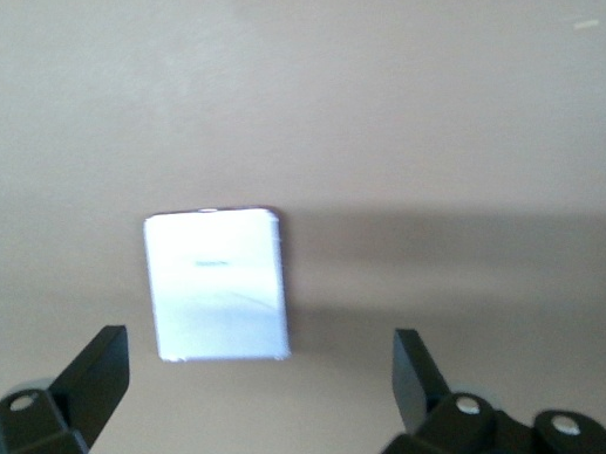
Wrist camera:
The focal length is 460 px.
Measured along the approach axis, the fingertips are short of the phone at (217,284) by 3.8 inches.
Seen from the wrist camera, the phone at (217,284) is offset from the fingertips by 1.3 inches left.
